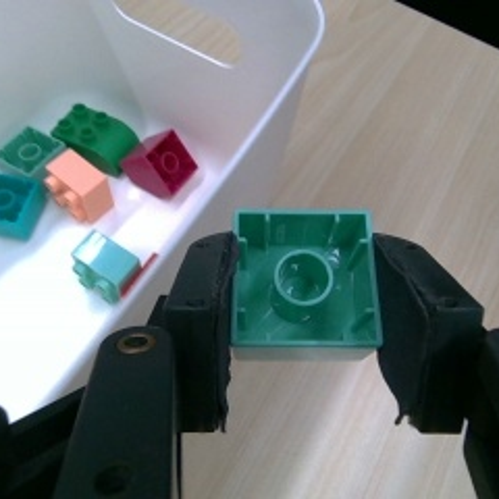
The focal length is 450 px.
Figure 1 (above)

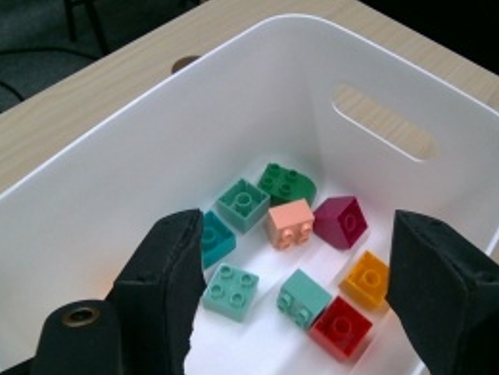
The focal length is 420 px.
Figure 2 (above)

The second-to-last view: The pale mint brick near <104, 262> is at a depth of 239 mm.
